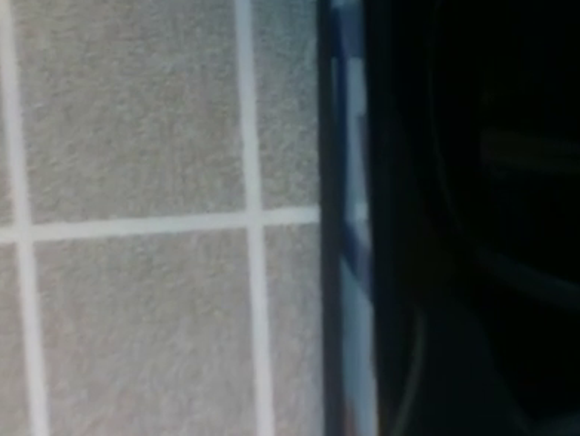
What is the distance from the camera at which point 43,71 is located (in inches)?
5.76

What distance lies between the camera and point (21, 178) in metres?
0.149

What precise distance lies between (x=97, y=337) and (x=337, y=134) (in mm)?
54

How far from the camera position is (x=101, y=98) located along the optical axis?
148 millimetres

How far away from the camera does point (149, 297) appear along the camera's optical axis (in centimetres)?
15.4

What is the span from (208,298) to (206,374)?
0.53 inches

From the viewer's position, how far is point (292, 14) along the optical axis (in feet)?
0.483

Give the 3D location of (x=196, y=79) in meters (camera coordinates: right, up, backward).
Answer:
(-0.016, 0.023, -0.148)

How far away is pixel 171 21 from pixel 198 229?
35mm

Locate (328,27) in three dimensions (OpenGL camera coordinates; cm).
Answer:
(0.6, 3.2, -14.8)

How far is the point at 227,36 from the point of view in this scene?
0.147 meters

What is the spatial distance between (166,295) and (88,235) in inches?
0.67

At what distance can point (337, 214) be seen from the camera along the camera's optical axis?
15.4cm

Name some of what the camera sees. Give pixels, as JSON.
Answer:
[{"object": "dark lens", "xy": [577, 79]}]

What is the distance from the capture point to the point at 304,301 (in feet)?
0.512
